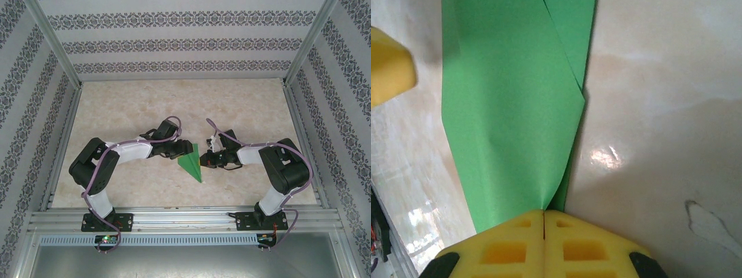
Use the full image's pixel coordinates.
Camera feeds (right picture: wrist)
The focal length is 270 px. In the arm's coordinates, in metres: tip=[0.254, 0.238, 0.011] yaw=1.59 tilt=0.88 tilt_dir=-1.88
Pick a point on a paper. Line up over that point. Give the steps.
Paper: pixel (508, 107)
Going straight down, the gripper lands at: (551, 220)
Gap right in the image ≈ -0.015 m
Gap up in the image ≈ 0.039 m
Image right, in the arm's axes = (cos(yaw), sin(yaw)) = (cos(1.59), sin(1.59)) = (-0.019, 1.000)
Image up, in the arm's axes = (-sin(yaw), cos(yaw)) = (-1.000, -0.019)
Move = gap right × image right + gap up × image up = -0.015 × (-0.019, 1.000) + 0.039 × (-1.000, -0.019) = (-0.039, -0.016) m
Target = tip + move = (0.254, 0.238) + (-0.039, -0.016) = (0.215, 0.222) m
Distance to move = √((-0.039)² + (-0.016)²) = 0.042 m
Lined up to begin with (within 0.02 m)? 0.042 ≥ 0.02, so no
